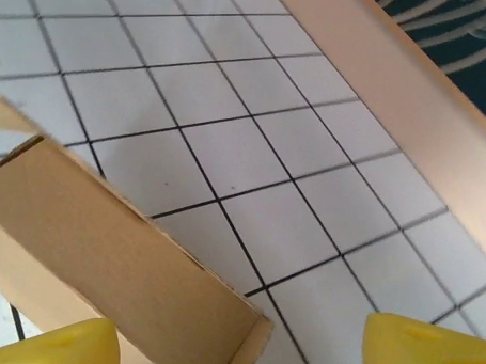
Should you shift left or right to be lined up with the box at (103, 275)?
Left

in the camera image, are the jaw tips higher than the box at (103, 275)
No

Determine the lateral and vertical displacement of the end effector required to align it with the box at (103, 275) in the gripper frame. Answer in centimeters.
Left by 6.0cm / down by 5.2cm

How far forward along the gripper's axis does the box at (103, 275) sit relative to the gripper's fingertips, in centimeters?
8.5cm

